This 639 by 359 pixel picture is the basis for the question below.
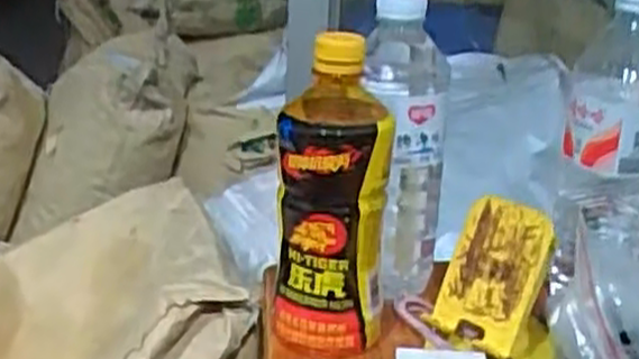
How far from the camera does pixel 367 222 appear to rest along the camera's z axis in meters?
0.522

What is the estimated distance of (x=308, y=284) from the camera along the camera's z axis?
0.535m

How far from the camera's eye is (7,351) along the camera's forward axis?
74.7cm

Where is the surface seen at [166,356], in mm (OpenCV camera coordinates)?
(-114, 132, 663)

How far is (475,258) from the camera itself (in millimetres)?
546

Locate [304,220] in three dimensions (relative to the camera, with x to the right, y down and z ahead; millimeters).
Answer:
(-9, 24, 521)

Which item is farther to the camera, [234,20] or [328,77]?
[234,20]

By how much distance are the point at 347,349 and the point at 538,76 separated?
60.3 cm

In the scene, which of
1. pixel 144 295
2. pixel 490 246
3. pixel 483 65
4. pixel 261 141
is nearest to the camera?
pixel 490 246

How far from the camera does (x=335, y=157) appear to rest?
1.602ft

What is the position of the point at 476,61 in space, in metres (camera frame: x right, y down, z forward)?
(0.200, -0.150, 1.128)

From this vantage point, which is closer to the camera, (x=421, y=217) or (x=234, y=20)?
(x=421, y=217)

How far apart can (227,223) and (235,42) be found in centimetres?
101.5

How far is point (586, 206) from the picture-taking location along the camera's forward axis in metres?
0.587

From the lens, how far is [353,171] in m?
0.499

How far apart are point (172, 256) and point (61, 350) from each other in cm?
14.0

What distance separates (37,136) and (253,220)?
61.8 centimetres

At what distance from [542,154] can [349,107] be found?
0.627 metres

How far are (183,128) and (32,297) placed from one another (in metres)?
0.706

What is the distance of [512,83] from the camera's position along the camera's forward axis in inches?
41.90

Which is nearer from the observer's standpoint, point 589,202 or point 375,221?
point 375,221

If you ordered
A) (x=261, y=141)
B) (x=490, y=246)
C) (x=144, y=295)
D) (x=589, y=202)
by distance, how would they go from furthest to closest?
1. (x=261, y=141)
2. (x=144, y=295)
3. (x=589, y=202)
4. (x=490, y=246)

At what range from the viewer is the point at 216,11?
6.018 ft
